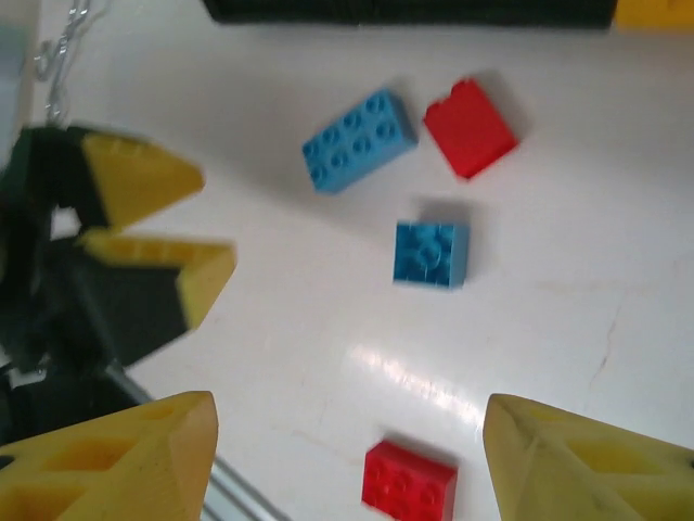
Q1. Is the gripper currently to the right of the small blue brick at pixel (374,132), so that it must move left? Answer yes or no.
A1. No

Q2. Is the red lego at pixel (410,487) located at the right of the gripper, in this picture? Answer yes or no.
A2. Yes

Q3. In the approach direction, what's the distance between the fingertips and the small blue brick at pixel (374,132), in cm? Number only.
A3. 16.5

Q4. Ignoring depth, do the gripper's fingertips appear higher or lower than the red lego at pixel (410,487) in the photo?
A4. Higher

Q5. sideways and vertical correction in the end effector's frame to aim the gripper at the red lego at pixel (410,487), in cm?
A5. 3.3 to the right, then 13.7 down

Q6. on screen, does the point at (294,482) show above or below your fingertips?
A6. Below

